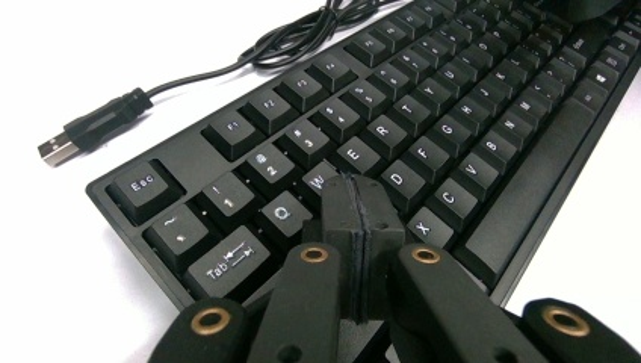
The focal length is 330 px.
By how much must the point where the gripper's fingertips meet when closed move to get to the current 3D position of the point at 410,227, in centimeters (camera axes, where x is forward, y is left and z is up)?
(0.3, -2.2, -0.9)

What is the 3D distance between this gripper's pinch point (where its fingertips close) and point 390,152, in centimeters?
3.4

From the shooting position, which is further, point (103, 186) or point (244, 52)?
point (244, 52)

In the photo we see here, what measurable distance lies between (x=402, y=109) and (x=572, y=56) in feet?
0.418

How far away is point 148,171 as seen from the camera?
11.2cm

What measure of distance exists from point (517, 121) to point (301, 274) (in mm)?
141

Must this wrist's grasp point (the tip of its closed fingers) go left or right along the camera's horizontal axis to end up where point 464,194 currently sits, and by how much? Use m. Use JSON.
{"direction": "right", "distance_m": 0.047}

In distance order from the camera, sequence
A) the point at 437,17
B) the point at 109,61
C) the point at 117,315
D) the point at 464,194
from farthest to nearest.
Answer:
1. the point at 437,17
2. the point at 109,61
3. the point at 464,194
4. the point at 117,315

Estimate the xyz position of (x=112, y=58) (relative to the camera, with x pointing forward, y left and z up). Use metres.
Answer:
(0.169, 0.108, 0.064)

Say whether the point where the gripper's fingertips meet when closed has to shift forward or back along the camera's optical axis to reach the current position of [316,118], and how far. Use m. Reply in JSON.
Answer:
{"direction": "forward", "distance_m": 0.026}

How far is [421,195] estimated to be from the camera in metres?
0.127

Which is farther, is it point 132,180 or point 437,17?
point 437,17

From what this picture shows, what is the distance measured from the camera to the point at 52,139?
13.3 cm

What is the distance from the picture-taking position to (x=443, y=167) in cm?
13.5

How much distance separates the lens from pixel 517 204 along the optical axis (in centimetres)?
13.0

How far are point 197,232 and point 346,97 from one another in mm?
86

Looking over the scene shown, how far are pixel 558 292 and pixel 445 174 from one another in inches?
2.51

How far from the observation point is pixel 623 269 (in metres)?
0.139

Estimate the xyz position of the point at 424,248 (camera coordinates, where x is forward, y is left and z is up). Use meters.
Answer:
(0.071, -0.022, -0.015)

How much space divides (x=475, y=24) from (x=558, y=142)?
87mm

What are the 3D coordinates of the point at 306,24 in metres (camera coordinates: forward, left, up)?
(0.194, 0.009, 0.093)

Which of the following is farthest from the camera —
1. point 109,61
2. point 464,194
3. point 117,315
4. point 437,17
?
point 437,17

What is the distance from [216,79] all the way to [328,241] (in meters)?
0.128

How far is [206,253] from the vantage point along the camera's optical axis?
0.106 meters

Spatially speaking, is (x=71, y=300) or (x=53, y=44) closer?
(x=71, y=300)

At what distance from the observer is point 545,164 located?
14.4cm

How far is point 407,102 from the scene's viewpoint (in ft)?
0.489
